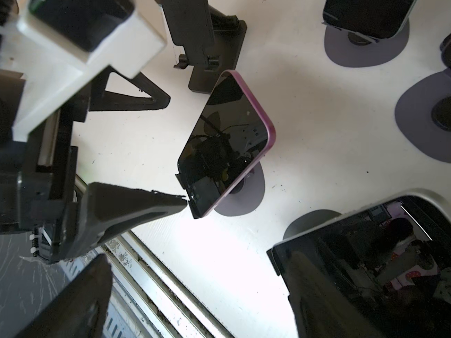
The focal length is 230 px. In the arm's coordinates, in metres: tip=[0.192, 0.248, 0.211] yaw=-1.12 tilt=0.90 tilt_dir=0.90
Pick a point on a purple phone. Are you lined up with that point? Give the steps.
Purple phone: pixel (231, 137)
Going straight down, the gripper lands at: (282, 236)
Error right in the image ≈ -0.014 m
Error up in the image ≈ 0.078 m
Image right, in the arm's axes = (cos(yaw), sin(yaw)) = (cos(-1.12), sin(-1.12)) = (0.436, -0.900)
Image up, in the arm's axes = (-sin(yaw), cos(yaw)) = (0.900, 0.436)
Move = error right · image right + error up · image up = -0.014 · (0.436, -0.900) + 0.078 · (0.900, 0.436) = (0.064, 0.047) m
New position = tip + move = (0.192, 0.248) + (0.064, 0.047) = (0.256, 0.295) m
Length of the move = √(0.064² + 0.047²) = 0.079 m
Lined up (within 0.02 m)? 0.079 ≥ 0.02, so no
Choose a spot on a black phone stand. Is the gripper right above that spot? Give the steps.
Black phone stand: pixel (206, 31)
Going straight down, the gripper lands at: (282, 236)
Error right in the image ≈ -0.053 m
Error up in the image ≈ 0.219 m
Image right, in the arm's axes = (cos(yaw), sin(yaw)) = (cos(-1.12), sin(-1.12)) = (0.436, -0.900)
Image up, in the arm's axes = (-sin(yaw), cos(yaw)) = (0.900, 0.436)
Move = error right · image right + error up · image up = -0.053 · (0.436, -0.900) + 0.219 · (0.900, 0.436) = (0.174, 0.143) m
New position = tip + move = (0.192, 0.248) + (0.174, 0.143) = (0.366, 0.391) m
Length of the move = √(0.174² + 0.143²) = 0.225 m
Lined up (within 0.02 m)? 0.225 ≥ 0.02, so no
